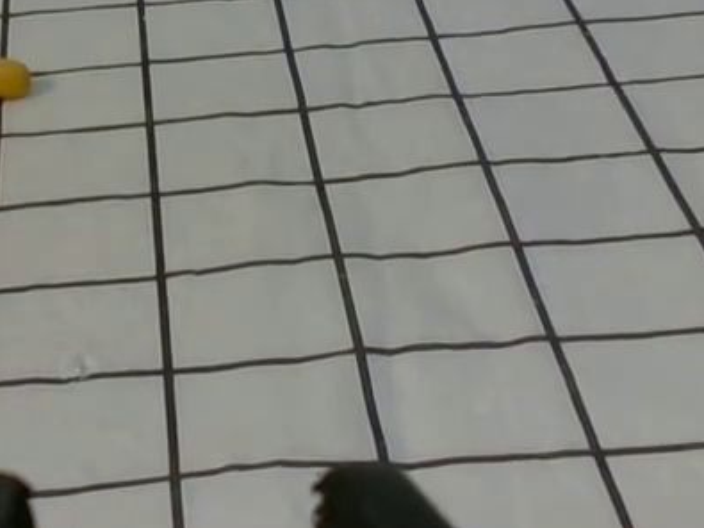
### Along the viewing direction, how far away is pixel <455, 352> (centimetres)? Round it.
40 centimetres.

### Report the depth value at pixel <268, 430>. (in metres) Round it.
It's 0.38 metres away.

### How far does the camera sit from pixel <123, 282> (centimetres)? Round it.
Estimated at 42 centimetres.

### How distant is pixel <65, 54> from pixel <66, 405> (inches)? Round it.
Looks like 7 inches.

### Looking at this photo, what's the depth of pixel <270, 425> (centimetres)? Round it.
Somewhere near 38 centimetres.

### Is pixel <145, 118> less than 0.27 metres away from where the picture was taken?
no

